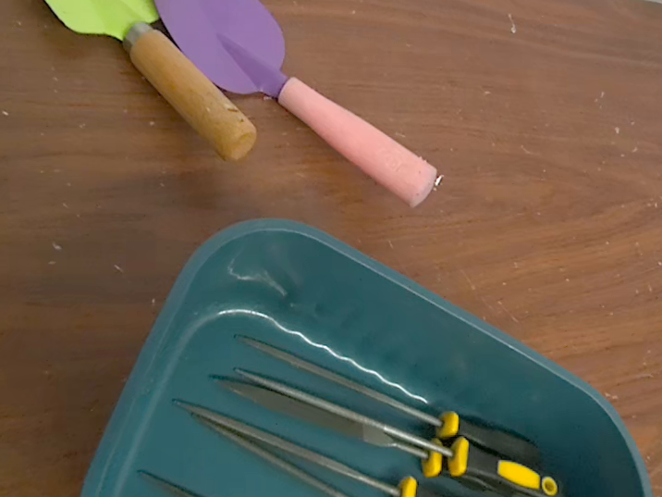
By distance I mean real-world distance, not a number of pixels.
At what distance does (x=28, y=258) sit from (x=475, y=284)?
25.7 centimetres

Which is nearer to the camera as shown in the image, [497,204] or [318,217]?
[318,217]

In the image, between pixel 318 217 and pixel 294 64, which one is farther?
pixel 294 64

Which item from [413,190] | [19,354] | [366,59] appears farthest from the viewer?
[366,59]

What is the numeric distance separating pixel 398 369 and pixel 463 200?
142 mm

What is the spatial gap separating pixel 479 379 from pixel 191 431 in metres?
0.145

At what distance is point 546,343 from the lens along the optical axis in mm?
409

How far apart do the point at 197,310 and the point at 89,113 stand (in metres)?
0.116

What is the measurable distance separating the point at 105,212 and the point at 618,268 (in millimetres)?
371

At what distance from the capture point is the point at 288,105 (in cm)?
37.3

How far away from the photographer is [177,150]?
0.334m

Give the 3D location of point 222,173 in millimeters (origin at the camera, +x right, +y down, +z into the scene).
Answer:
(-59, -38, 341)

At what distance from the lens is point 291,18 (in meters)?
0.413

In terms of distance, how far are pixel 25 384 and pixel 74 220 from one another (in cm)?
7.3

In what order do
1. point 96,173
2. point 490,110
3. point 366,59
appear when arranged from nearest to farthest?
point 96,173
point 366,59
point 490,110

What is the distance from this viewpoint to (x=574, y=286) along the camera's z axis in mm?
443

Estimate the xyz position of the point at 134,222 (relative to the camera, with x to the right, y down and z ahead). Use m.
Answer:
(-0.097, -0.012, 0.308)

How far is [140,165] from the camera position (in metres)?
0.321

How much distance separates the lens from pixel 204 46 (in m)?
0.359

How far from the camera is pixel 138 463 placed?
0.266 meters

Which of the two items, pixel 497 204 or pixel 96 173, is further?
pixel 497 204

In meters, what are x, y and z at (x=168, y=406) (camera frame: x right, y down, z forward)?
(-0.072, 0.065, 0.280)

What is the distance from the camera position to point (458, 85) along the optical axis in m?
0.469
